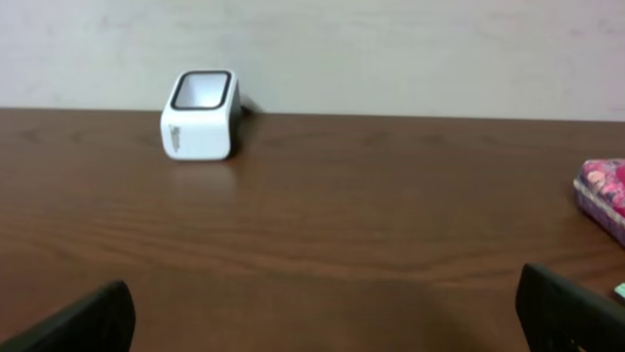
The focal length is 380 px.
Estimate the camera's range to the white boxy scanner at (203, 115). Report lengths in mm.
470 millimetres
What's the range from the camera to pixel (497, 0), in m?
0.499 metres
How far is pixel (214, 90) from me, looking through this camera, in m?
0.505 metres
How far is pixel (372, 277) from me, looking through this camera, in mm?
325 millimetres
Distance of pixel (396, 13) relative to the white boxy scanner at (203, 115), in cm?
29.9 centimetres
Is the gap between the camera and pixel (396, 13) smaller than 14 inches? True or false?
false
